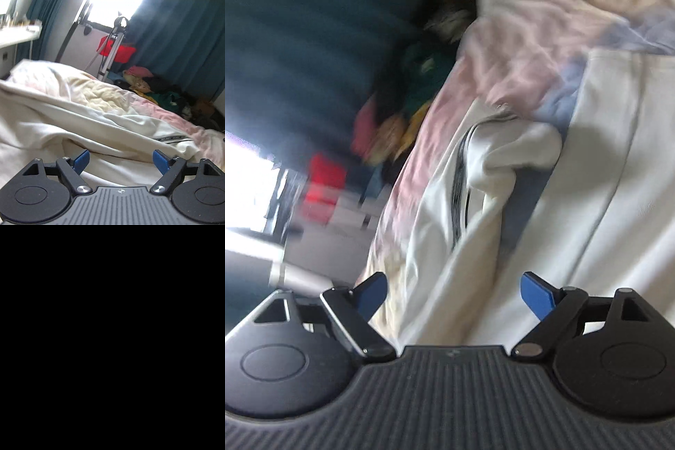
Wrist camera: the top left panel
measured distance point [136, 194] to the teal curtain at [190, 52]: 168.8 cm.
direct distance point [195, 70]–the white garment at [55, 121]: 169.1 cm.
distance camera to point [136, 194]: 5.3 cm.
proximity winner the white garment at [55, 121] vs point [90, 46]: The white garment at [55, 121].
